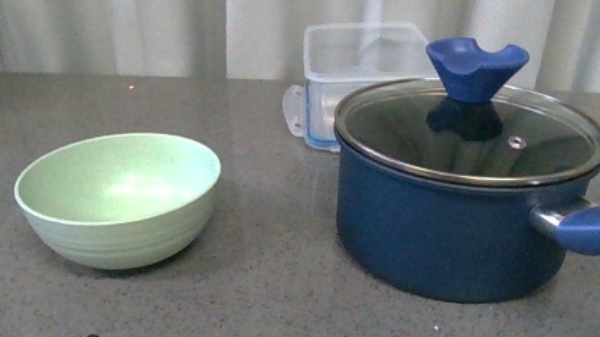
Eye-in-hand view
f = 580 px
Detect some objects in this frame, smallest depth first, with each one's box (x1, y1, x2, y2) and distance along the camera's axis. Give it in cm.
light green bowl: [14, 134, 221, 269]; 42.8 cm
clear plastic container: [283, 23, 436, 151]; 71.3 cm

